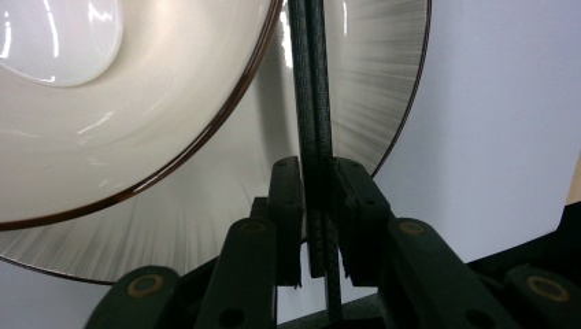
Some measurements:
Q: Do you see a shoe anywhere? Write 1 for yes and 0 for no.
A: 0
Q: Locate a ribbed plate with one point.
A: (x=373, y=82)
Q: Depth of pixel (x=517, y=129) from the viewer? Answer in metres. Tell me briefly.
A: Around 0.164 meters.
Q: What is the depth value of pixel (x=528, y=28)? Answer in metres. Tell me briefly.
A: Looks like 0.144 meters.
